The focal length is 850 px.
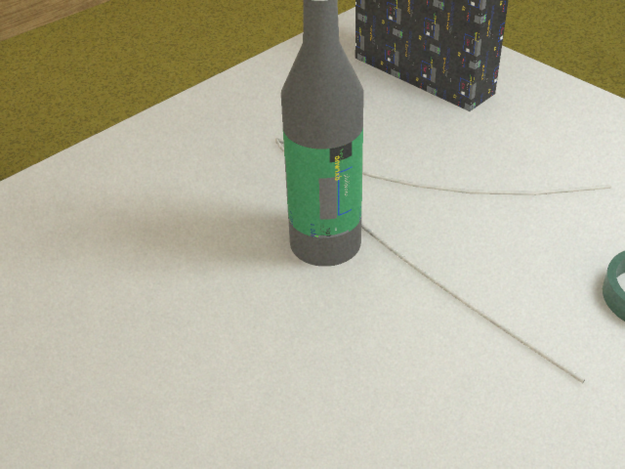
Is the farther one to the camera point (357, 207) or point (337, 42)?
point (357, 207)

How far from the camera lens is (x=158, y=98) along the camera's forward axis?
2.828 metres

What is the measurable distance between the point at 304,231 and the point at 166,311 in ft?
0.516

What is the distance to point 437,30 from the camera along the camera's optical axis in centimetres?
104.0

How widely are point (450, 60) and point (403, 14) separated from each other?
0.085 meters

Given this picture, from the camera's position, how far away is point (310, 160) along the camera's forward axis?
0.784m

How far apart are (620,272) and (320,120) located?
346 mm

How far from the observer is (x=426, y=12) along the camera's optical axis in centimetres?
103.9

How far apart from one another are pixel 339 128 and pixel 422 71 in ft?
1.222

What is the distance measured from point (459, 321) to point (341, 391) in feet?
0.460

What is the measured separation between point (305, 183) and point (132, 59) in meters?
2.374

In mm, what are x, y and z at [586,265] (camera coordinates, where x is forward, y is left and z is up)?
(865, -279, -31)

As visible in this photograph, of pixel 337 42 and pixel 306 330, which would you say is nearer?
pixel 337 42

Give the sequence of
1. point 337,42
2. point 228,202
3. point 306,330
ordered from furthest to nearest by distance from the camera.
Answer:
point 228,202
point 306,330
point 337,42

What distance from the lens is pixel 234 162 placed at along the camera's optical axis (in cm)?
100.7

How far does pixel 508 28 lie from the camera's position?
310.8 centimetres

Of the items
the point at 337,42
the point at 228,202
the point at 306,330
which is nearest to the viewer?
the point at 337,42

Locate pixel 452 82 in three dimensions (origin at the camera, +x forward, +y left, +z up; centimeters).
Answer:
(106.7, -17.6, 19.1)

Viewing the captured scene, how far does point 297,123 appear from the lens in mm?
763

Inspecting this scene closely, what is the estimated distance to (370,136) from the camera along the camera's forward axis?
103.9 cm

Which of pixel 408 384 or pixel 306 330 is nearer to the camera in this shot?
pixel 408 384

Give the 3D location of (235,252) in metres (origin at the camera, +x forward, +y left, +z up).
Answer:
(0.892, 0.081, -0.019)

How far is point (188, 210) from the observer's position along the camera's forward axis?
3.099 ft
